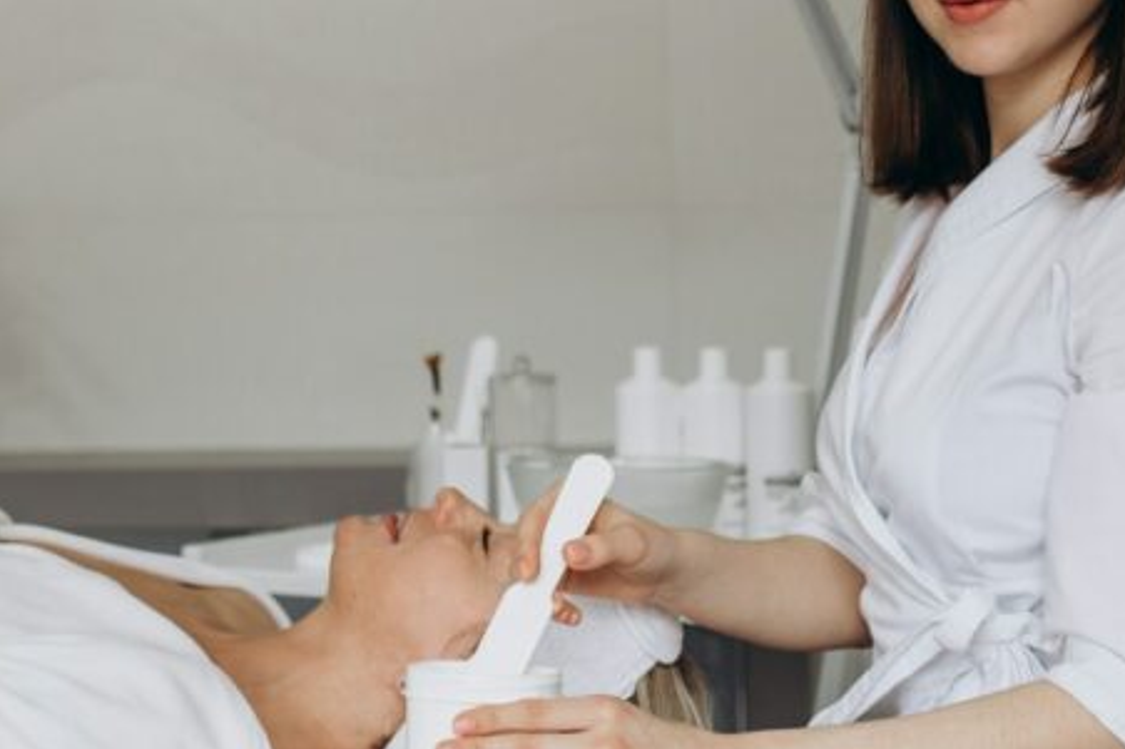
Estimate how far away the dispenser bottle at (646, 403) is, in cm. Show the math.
Edge pixels: (647, 344), (646, 461)
Real size ~ 13.1 cm
Size in pixels = sqrt((647 - 646)**2 + (461 - 344)**2) = 117 px
Focal length ~ 2070 px
Depth = focal length * real size / size in pixels = 2070 * 13.1 / 117 = 231.8 cm
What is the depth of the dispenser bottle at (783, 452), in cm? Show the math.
Edge pixels: (779, 346), (779, 531)
Real size ~ 20.0 cm
Size in pixels = 531 - 346 = 185 px
Depth = focal length * real size / size in pixels = 2070 * 20.0 / 185 = 223.8 cm
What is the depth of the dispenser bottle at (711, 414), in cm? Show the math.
Edge pixels: (712, 346), (711, 463)
Real size ~ 13.0 cm
Size in pixels = sqrt((712 - 711)**2 + (463 - 346)**2) = 117 px
Depth = focal length * real size / size in pixels = 2070 * 13.0 / 117 = 230.0 cm
